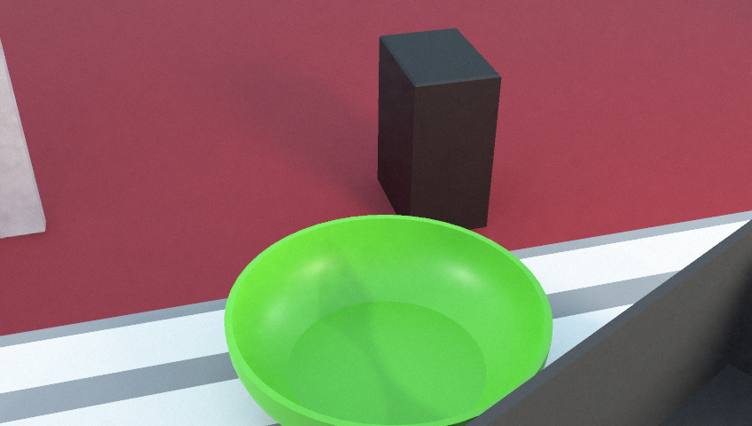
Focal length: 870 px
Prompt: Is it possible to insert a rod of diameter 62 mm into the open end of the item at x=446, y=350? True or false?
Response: True.

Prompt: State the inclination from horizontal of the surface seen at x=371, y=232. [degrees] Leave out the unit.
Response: 82

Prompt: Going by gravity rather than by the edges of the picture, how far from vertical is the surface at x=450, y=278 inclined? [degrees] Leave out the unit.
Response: 40

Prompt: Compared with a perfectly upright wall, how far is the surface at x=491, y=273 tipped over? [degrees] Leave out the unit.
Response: 19

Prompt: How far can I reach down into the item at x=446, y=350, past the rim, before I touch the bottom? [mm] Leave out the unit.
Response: 33

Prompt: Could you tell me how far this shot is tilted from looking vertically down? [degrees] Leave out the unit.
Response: 56

